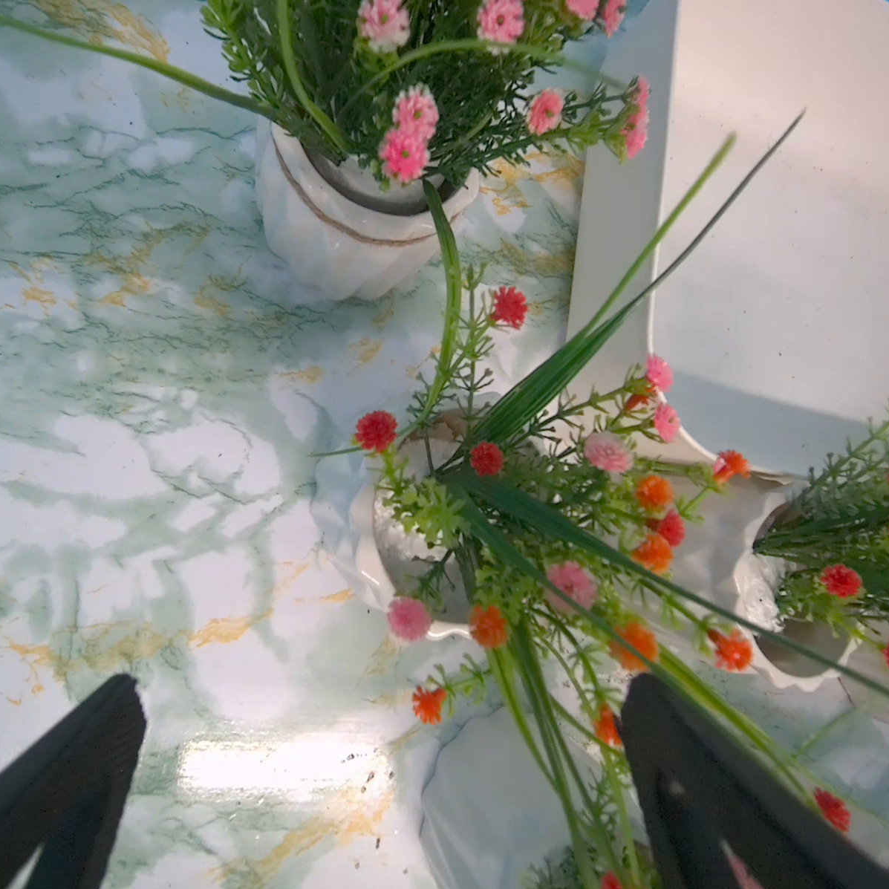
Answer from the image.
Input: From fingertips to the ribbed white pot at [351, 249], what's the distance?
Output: 15.0 centimeters.
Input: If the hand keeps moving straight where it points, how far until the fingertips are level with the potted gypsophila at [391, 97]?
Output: 7.6 centimeters.
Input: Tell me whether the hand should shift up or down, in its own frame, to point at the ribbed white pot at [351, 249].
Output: Up.
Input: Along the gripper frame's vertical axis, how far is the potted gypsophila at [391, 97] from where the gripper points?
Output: Up by 9.9 centimeters.
